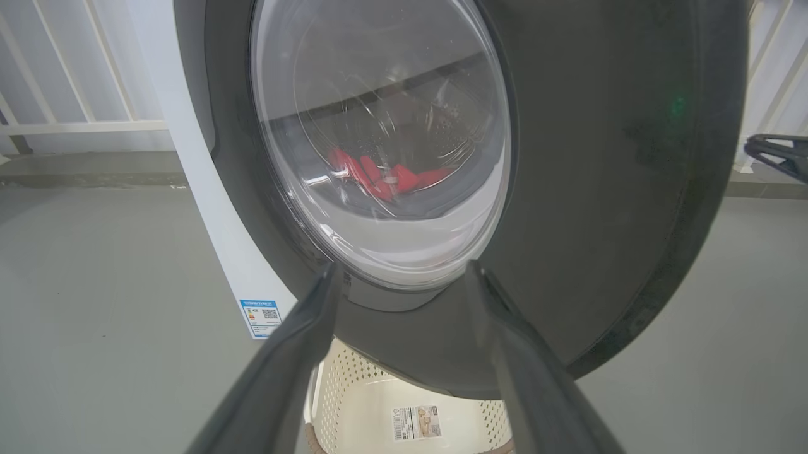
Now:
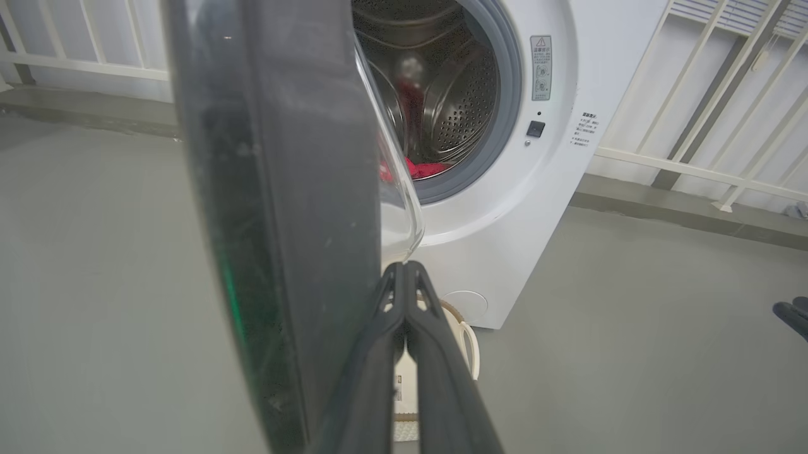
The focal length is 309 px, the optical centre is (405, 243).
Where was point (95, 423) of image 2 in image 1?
out of view
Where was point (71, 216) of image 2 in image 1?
[75, 280]
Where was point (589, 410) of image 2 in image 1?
[651, 416]
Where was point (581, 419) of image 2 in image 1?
[643, 427]
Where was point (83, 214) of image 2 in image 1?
[87, 276]
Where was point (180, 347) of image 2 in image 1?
[196, 406]
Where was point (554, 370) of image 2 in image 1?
[603, 375]
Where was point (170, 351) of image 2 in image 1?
[185, 412]
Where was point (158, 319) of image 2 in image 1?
[170, 378]
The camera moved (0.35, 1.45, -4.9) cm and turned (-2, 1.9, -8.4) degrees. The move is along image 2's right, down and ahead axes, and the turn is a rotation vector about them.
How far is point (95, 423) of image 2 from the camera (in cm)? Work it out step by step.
Same point in image 1: out of view, so can't triangulate
Depth ≈ 47.1 cm
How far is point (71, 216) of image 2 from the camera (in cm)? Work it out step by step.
Same point in image 1: (75, 280)
Lens distortion: too large to triangulate
Depth ≈ 85.4 cm
